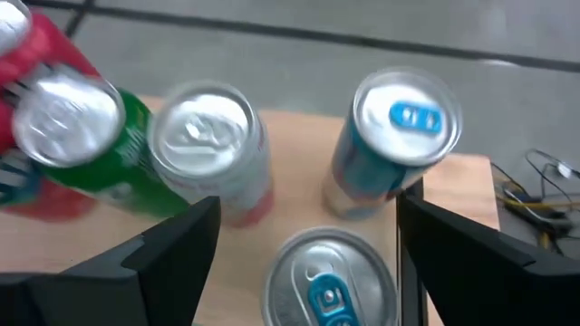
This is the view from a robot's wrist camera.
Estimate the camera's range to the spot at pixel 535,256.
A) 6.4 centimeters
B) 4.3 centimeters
A
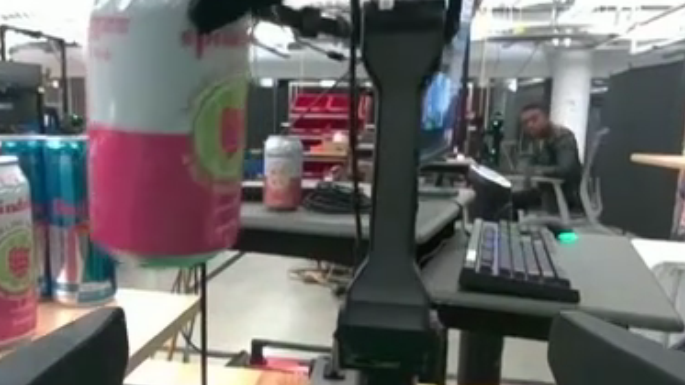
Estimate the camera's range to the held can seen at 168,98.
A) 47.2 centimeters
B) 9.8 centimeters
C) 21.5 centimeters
C
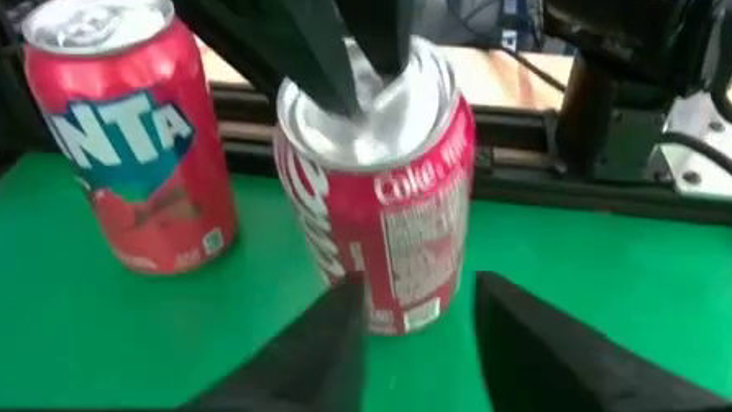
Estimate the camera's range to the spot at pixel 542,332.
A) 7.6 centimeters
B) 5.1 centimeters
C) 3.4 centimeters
A
